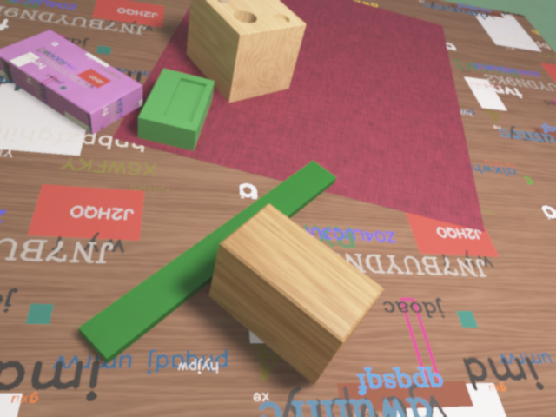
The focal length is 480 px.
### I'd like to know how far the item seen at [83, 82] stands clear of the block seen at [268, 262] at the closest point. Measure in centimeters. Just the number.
18.5

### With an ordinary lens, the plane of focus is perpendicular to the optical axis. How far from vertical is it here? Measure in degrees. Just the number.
47

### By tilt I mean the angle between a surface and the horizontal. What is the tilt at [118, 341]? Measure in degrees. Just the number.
1

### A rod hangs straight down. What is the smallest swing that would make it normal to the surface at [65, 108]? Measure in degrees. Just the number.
90

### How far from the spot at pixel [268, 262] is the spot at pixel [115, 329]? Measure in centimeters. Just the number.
10.9

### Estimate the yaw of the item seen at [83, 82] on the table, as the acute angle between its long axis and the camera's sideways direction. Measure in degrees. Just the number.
32

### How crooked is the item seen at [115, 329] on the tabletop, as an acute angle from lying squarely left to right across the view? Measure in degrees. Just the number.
50

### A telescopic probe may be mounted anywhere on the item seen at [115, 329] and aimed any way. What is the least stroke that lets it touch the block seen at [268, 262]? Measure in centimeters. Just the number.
0.6

